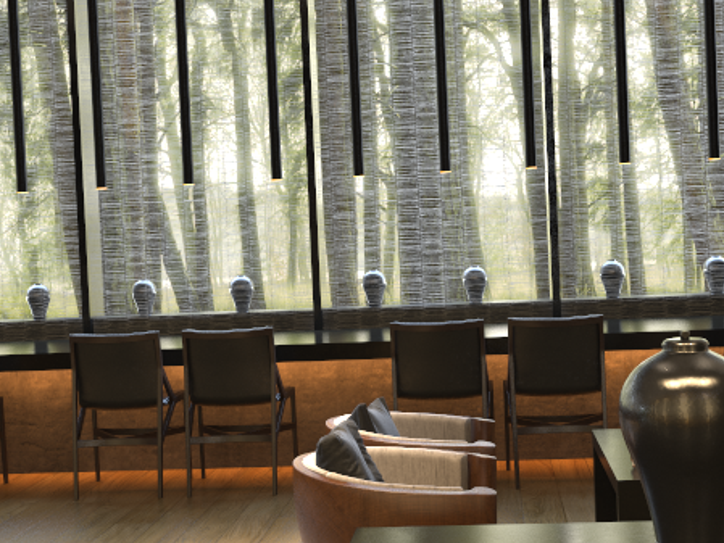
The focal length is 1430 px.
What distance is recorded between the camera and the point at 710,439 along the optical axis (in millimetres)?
3134

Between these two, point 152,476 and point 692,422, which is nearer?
point 692,422

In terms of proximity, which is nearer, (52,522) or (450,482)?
(450,482)

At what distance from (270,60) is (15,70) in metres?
1.43

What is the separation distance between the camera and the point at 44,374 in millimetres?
7955

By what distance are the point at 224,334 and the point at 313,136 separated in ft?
7.62

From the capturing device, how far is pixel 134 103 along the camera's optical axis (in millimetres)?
9142

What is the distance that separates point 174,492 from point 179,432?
405 mm

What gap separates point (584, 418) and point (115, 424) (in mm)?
2605

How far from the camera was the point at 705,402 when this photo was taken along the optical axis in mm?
3131

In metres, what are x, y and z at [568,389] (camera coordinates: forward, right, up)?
(6.99, 1.01, -0.58)

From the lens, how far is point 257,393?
712cm

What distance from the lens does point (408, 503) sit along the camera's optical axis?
12.6 feet

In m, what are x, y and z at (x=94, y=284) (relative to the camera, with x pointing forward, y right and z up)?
(9.21, -1.73, -0.08)

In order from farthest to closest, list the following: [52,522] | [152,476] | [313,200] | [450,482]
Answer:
[313,200] > [152,476] > [52,522] > [450,482]

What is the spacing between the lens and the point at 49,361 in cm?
760

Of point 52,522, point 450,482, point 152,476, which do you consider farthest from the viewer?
point 152,476

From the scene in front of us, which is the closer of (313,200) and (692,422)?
(692,422)

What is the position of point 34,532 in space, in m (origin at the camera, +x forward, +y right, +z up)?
(6.32, -1.46, -1.16)

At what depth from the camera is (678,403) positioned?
124 inches

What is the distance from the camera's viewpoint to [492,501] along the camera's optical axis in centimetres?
390

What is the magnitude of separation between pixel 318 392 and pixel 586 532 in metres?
4.44

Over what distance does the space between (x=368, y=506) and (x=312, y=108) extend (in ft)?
17.6
